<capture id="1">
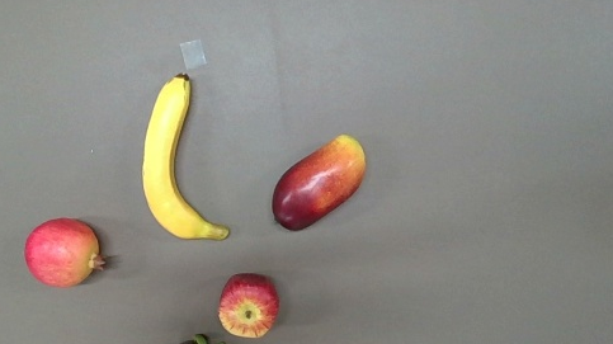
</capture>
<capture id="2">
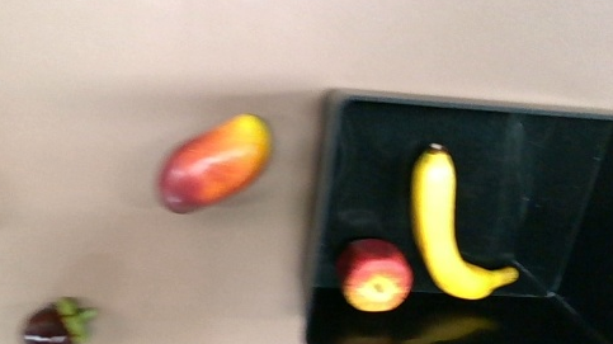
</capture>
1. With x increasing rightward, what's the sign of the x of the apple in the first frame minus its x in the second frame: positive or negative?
Negative
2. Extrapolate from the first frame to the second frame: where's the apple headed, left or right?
Right
